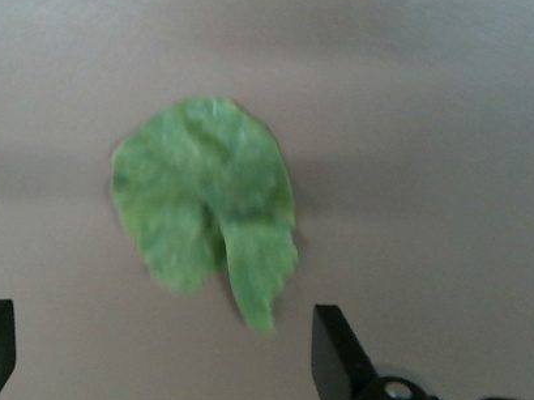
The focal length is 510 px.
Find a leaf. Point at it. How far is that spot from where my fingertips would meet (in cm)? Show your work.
Where the fingertips would meet: at (164, 329), depth ≈ 16.4 cm
Leaf: at (201, 194), depth ≈ 29.5 cm
Ahead = object depth − fingertip depth = 29.5 − 16.4 = 13.1 cm
Right of the fingertips ≈ 1.4 cm
Down from the fingertips ≈ -2.9 cm
Distance = √(ahead² + right² + down²) = √(13.1² + 1.4² + (-2.9)²) = 13.5 cm
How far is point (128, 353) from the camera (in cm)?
32.4
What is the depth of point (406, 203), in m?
0.296
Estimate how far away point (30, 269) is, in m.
0.311
